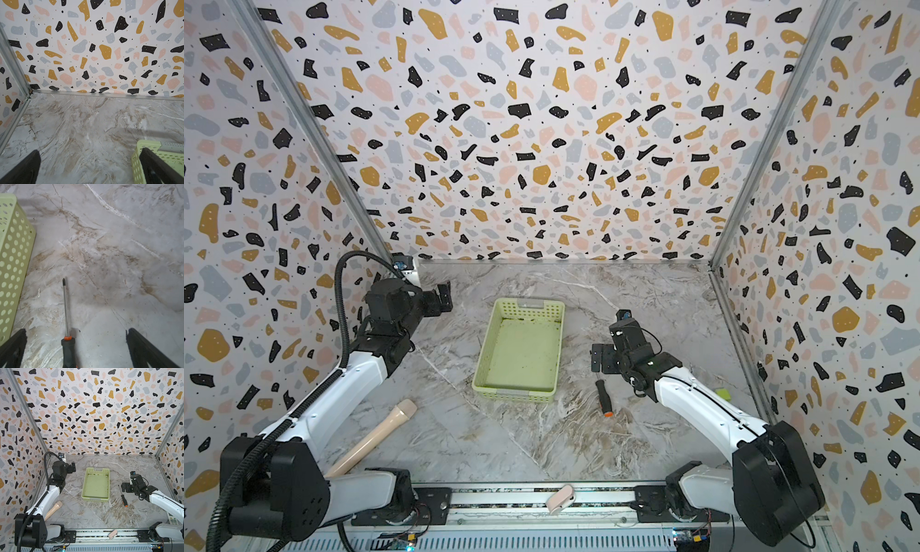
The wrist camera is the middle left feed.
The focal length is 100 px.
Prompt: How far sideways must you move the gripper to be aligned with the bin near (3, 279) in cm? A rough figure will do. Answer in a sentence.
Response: The sideways correction needed to align the end effector with the bin near (3, 279) is 13 cm left.

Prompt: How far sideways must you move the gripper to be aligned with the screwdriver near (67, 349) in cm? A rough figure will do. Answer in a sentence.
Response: The sideways correction needed to align the end effector with the screwdriver near (67, 349) is 2 cm left.

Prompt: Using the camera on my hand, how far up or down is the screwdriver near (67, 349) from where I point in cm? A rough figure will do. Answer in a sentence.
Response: To bring the jaws onto the screwdriver near (67, 349) vertically in the wrist view, the gripper should travel 9 cm down.

